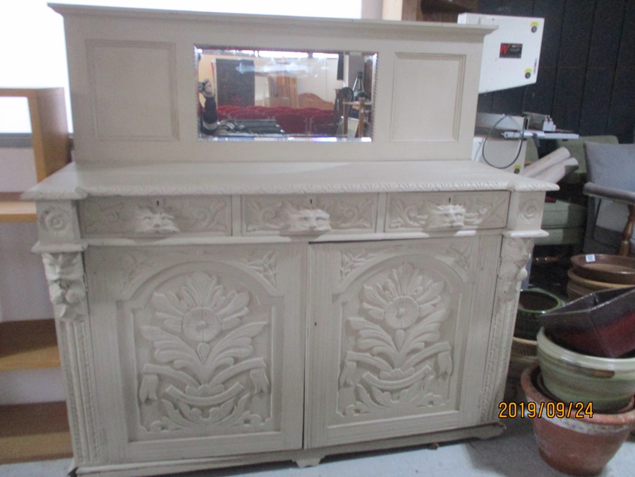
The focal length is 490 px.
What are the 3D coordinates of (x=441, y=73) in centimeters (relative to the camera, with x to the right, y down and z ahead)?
(42, -56, 169)

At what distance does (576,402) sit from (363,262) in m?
0.77

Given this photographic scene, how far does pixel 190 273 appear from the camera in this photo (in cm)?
133

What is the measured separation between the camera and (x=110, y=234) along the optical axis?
1.25 metres

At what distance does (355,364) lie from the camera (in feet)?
4.88

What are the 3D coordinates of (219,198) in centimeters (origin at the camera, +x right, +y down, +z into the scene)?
(-25, -10, 127)

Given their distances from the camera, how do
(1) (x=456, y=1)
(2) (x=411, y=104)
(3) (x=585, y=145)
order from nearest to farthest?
1. (2) (x=411, y=104)
2. (1) (x=456, y=1)
3. (3) (x=585, y=145)

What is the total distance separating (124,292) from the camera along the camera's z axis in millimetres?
1307

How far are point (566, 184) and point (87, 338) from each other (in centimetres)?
293

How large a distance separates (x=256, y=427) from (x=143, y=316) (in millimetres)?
479

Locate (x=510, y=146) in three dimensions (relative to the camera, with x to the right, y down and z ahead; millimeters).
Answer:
(802, -381, 2047)

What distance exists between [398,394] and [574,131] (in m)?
2.89

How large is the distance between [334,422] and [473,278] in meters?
0.62

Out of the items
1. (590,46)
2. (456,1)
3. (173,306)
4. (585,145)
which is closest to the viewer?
(173,306)

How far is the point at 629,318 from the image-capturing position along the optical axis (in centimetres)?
142

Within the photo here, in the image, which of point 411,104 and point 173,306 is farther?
point 411,104

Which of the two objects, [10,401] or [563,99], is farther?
[563,99]

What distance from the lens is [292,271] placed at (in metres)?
1.37

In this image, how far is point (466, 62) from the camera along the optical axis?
1688 mm

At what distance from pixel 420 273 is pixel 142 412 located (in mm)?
903

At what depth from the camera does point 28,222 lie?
61.7 inches

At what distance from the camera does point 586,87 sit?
3.52 meters

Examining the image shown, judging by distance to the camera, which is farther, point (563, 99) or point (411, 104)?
point (563, 99)
